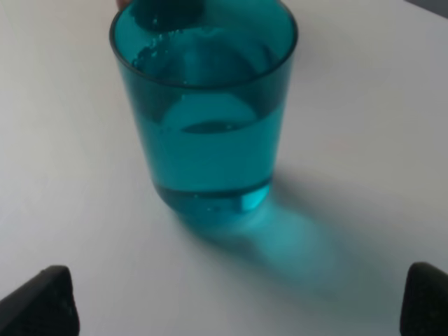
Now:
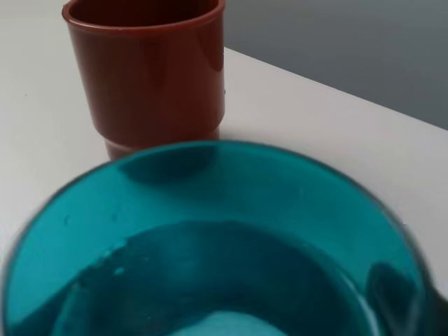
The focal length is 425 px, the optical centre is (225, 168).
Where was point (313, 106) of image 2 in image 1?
out of view
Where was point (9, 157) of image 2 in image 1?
[40, 10]
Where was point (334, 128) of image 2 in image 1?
out of view
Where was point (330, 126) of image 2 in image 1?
out of view
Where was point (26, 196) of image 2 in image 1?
[61, 39]
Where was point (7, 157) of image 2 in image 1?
[38, 10]
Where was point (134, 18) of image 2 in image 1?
out of view
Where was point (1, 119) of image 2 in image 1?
out of view
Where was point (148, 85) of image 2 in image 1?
out of view
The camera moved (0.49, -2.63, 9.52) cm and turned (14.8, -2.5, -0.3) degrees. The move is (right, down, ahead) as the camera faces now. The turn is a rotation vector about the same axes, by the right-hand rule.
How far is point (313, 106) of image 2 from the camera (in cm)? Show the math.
Same point in image 1: out of view, so can't triangulate
Depth by eye ≈ 30.9 cm
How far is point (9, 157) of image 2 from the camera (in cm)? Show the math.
Same point in image 1: (40, 10)
Lens distortion: small
With the camera's turn undone = (40, 10) rotated by (-14.8, 2.5, 0.3) degrees = (72, 127)
Disparity in x = 72 − 9 = 63 px
Pixels from centre = 72 − 225 = -153 px
Depth = (focal length × move right − pixels from centre × move ahead) ÷ disparity = (425 × 0.49 − (-153) × 9.52) ÷ 63 = (208.25 − (-1456.56)) ÷ 63 = 1664.81 ÷ 63 = 26.4 cm
